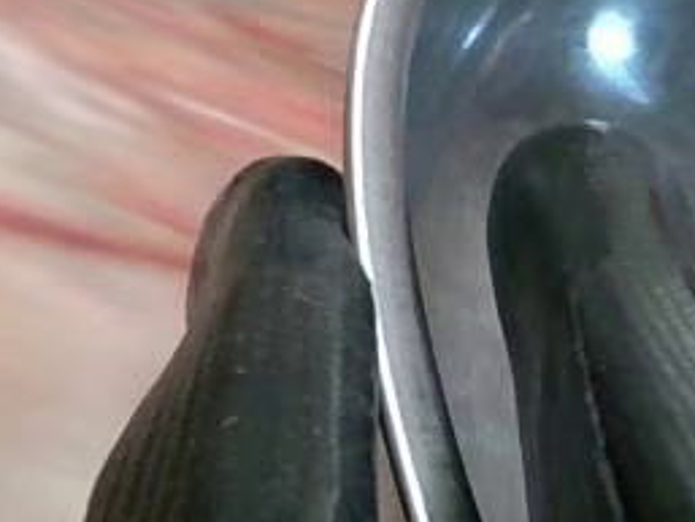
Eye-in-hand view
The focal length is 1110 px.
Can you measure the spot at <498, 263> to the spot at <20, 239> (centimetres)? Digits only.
20.4
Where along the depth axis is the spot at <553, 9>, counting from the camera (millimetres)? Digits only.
166
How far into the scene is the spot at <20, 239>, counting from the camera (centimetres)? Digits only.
27.6
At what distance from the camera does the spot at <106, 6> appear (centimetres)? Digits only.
40.6
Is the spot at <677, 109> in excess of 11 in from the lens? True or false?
false
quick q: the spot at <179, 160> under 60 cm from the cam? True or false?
true
